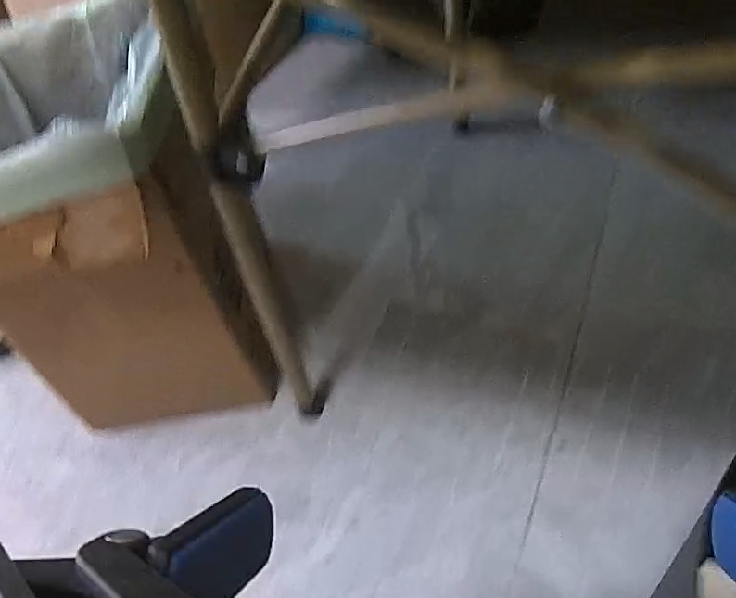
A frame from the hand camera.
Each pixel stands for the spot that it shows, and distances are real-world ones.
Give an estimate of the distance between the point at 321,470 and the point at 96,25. 446 millimeters
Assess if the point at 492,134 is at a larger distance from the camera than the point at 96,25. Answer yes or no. yes
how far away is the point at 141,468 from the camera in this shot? 637 millimeters
